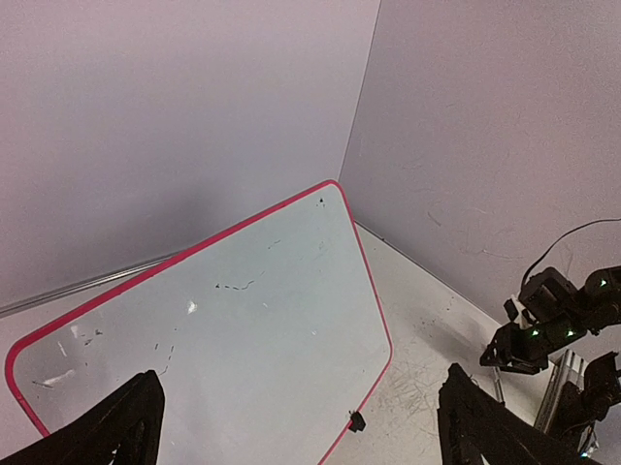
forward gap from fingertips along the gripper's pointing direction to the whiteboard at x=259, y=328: 168 millimeters.
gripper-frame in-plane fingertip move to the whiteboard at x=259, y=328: Left by 41 millimeters, down by 130 millimeters.
